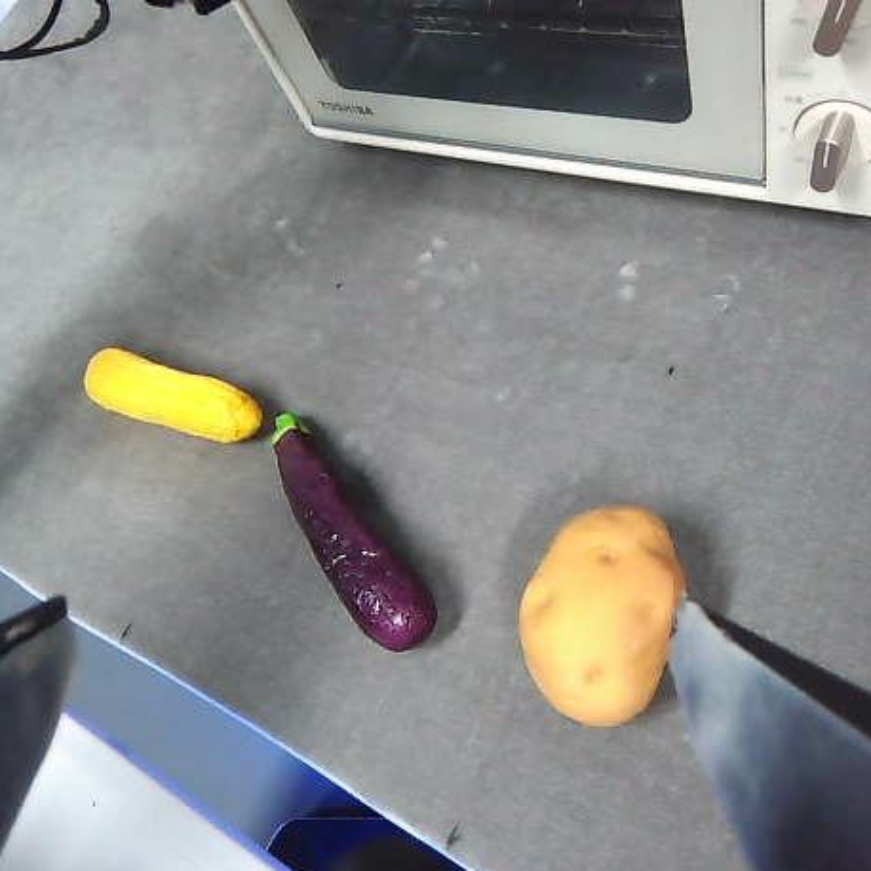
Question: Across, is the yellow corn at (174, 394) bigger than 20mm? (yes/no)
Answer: yes

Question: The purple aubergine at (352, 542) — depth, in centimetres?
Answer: around 42.2cm

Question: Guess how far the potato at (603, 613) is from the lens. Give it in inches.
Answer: around 13.5in

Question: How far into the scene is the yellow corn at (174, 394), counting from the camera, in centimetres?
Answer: around 51.6cm

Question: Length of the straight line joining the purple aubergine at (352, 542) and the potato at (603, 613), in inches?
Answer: around 5.2in

